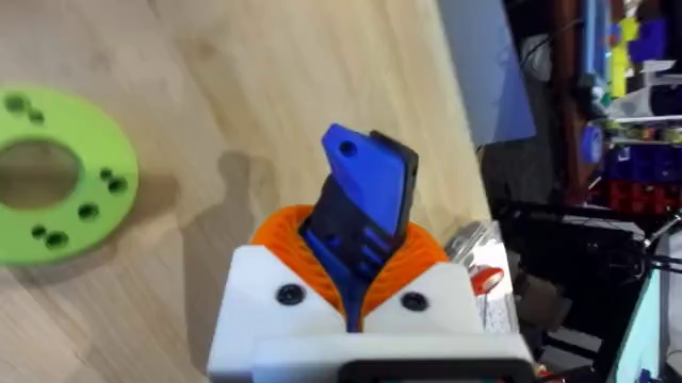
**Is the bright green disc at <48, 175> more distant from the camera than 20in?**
no

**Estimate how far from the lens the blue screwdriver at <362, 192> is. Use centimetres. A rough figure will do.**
16cm.

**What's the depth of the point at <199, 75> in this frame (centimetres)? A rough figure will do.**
Estimated at 26cm.

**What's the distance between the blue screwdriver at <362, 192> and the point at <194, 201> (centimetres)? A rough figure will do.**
Around 15cm.

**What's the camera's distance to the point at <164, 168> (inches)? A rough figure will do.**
10in or so.

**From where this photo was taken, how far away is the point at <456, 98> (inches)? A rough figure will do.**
I'd estimate 19in.

